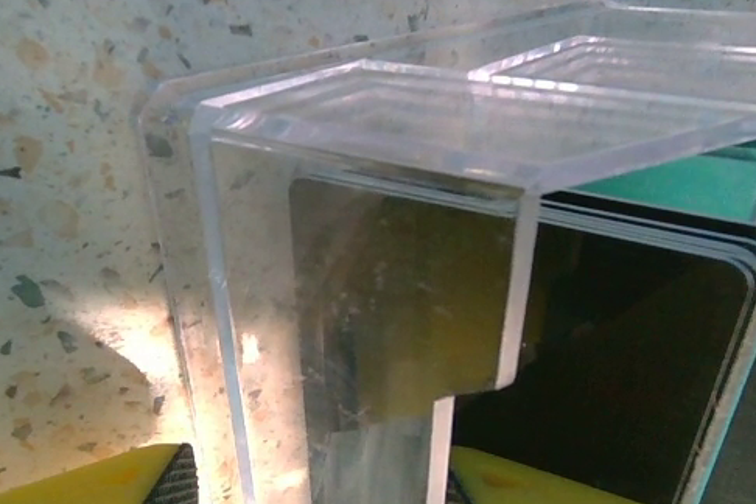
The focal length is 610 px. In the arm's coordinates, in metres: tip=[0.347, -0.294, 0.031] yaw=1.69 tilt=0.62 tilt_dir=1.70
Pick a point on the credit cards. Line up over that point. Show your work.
Credit cards: at (641, 349)
Where the gripper would land: (306, 475)
Gap right in the image: about 0.030 m
Gap up in the image: about 0.028 m
Image right, in the arm's axes = (cos(yaw), sin(yaw)) = (cos(1.69), sin(1.69)) = (-0.119, 0.993)
Image up, in the arm's axes = (-sin(yaw), cos(yaw)) = (-0.993, -0.119)
Move = gap right * image right + gap up * image up = 0.030 * (-0.119, 0.993) + 0.028 * (-0.993, -0.119) = (-0.031, 0.026) m
New position = tip + move = (0.347, -0.294) + (-0.031, 0.026) = (0.316, -0.268) m
Distance to move = sqrt((-0.031)^2 + 0.026^2) = 0.040 m
Lined up to begin with (within 0.02 m)? 0.040 >= 0.02, so no
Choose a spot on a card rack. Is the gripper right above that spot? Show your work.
Card rack: at (363, 349)
Where the gripper would land: (306, 475)
Gap right in the image: about 0.000 m
Gap up in the image: about 0.031 m
Image right, in the arm's axes = (cos(yaw), sin(yaw)) = (cos(1.69), sin(1.69)) = (-0.119, 0.993)
Image up, in the arm's axes = (-sin(yaw), cos(yaw)) = (-0.993, -0.119)
Move = gap right * image right + gap up * image up = 0.000 * (-0.119, 0.993) + 0.031 * (-0.993, -0.119) = (-0.031, -0.004) m
New position = tip + move = (0.347, -0.294) + (-0.031, -0.004) = (0.316, -0.298) m
Distance to move = sqrt((-0.031)^2 + (-0.004)^2) = 0.031 m
Lined up (within 0.02 m)? 0.031 >= 0.02, so no
